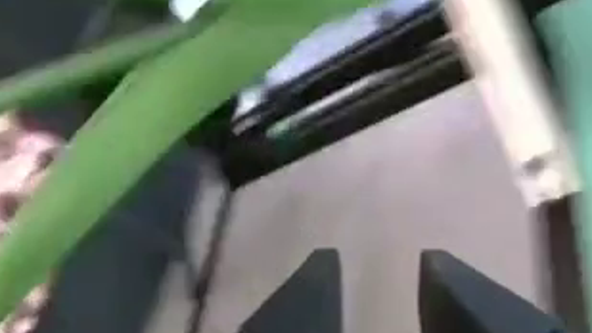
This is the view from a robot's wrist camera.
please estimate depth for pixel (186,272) roughly 2147 mm
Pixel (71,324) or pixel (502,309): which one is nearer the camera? pixel (502,309)
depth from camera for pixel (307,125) roughly 475 mm
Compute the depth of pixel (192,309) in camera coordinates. roughly 1973 mm
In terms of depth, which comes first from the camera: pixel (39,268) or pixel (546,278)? pixel (39,268)
